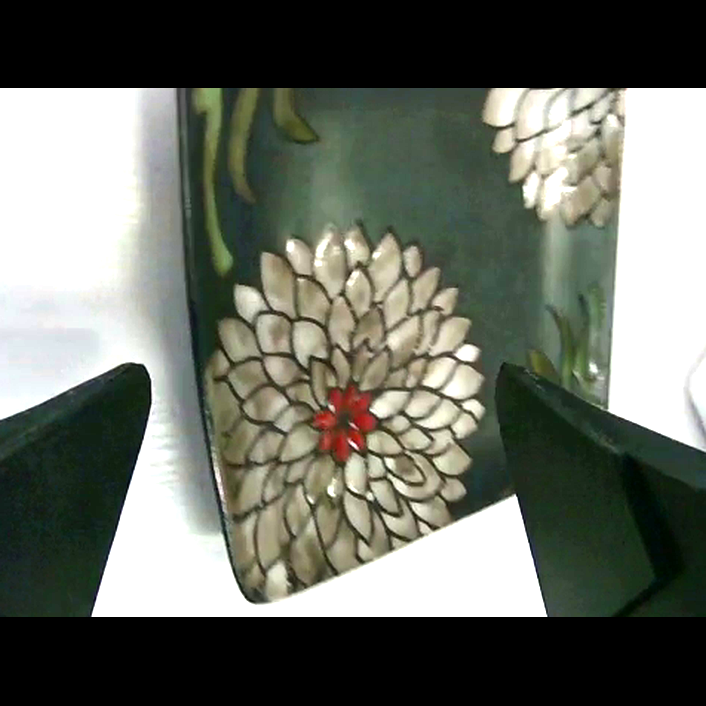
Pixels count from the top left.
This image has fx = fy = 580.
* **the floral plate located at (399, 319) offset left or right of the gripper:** right 2.7 centimeters
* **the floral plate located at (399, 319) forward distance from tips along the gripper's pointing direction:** 5.3 centimeters
